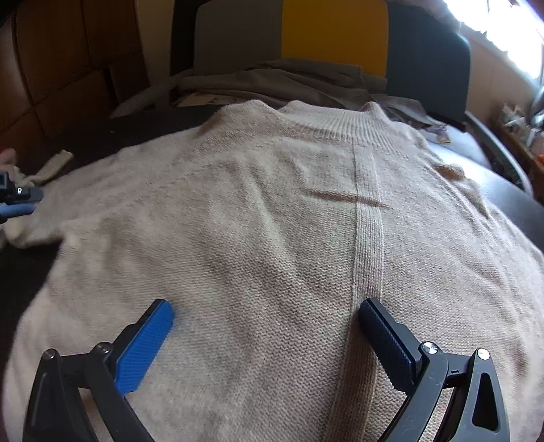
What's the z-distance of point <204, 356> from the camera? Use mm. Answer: The depth at point <204, 356> is 96 mm.
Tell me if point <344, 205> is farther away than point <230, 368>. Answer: yes
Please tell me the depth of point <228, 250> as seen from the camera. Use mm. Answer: The range from the camera to point <228, 250> is 137 mm.
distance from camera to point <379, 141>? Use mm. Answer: Relative to the camera, point <379, 141> sits at a depth of 215 mm.
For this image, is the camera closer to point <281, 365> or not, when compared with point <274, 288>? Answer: yes
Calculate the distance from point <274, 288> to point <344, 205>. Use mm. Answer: The vector from point <274, 288> to point <344, 205> has a length of 80 mm.
